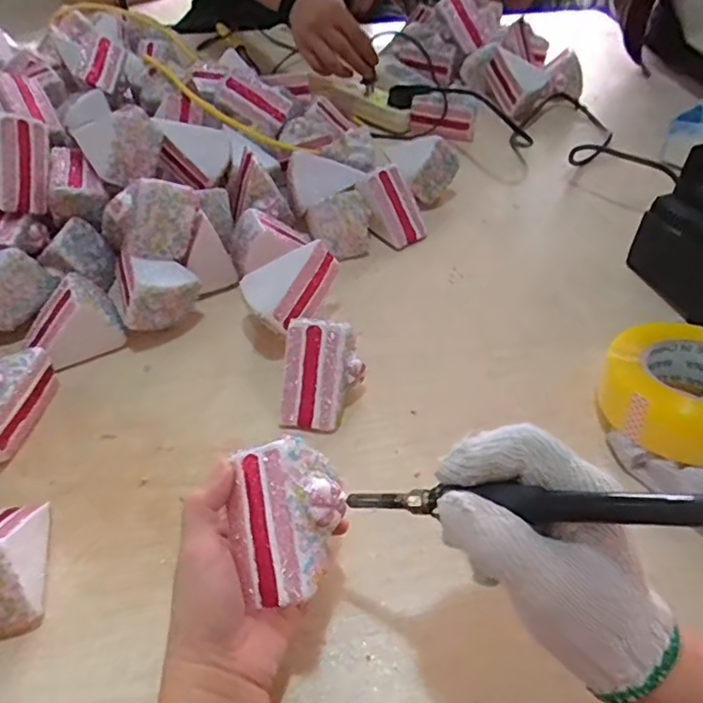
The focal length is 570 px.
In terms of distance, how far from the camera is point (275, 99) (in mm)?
717

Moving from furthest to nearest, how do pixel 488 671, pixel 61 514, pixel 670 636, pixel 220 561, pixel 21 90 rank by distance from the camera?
pixel 21 90 → pixel 61 514 → pixel 488 671 → pixel 220 561 → pixel 670 636

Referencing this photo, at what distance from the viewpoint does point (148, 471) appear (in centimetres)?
44.5

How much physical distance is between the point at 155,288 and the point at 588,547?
1.292 ft

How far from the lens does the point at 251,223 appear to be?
0.570 metres

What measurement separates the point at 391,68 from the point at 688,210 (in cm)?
56.2

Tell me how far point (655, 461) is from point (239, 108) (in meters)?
0.604

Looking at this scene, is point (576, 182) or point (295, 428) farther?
point (576, 182)

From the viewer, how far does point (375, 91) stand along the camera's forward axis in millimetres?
844

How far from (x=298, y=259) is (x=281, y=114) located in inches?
11.94

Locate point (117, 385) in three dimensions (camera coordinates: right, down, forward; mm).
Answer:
(-206, 30, 502)

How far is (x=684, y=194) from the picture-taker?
0.565m

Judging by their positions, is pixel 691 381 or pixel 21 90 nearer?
pixel 691 381

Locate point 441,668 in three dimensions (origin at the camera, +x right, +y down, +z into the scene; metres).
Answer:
(0.056, 0.198, 0.356)

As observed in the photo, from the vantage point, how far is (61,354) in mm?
488

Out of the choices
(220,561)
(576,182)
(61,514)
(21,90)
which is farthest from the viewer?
(576,182)

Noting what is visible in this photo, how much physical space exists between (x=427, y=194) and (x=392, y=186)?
2.32 inches

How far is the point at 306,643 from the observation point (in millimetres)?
363

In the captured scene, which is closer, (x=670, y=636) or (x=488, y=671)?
(x=670, y=636)

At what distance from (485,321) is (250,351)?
0.229 metres

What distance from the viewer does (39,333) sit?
50.2cm

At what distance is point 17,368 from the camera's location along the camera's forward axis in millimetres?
446

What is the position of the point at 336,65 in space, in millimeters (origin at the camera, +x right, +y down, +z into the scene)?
(-21, -395, 787)
